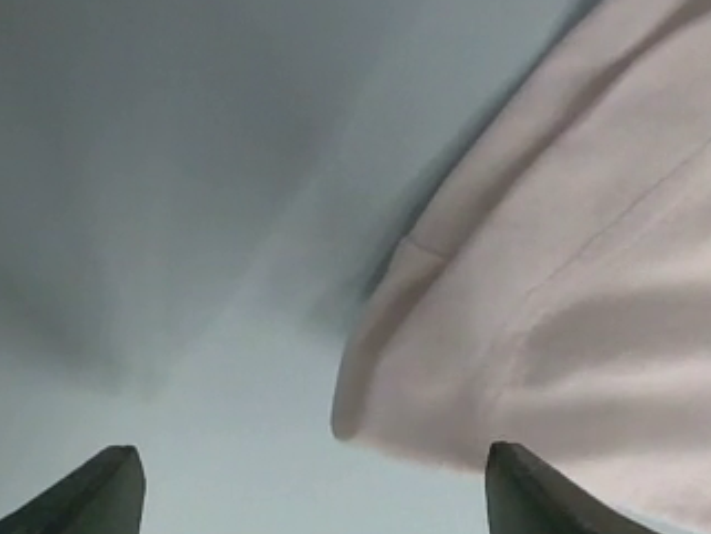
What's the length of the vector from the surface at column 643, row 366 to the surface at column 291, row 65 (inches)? About 3.5 inches.
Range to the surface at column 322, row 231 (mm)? About 158 millimetres.
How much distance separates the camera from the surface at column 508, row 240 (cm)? About 15.2 centimetres.
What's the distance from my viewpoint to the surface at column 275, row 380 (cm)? About 17.2 centimetres.
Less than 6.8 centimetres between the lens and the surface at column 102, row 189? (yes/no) No.
